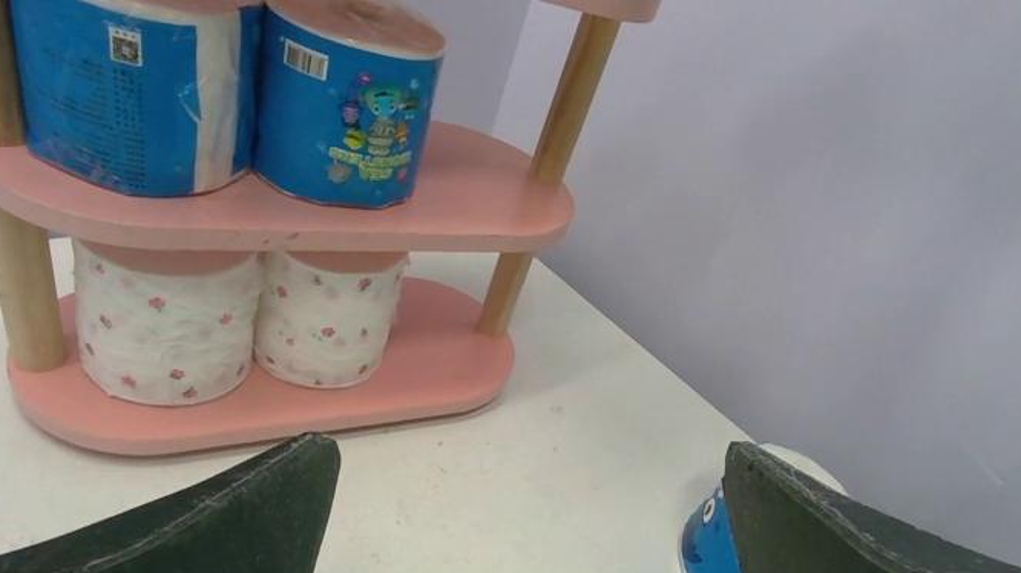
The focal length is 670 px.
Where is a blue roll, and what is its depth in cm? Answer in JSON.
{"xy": [351, 52], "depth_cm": 35.7}
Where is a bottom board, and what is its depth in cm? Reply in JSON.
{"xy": [442, 374], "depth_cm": 58.7}
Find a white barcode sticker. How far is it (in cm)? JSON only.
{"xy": [302, 57], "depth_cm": 36.0}
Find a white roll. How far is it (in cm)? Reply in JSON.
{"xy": [163, 325], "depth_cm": 41.9}
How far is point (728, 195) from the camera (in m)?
0.72
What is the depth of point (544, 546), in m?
0.53
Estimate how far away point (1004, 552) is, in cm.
66.3
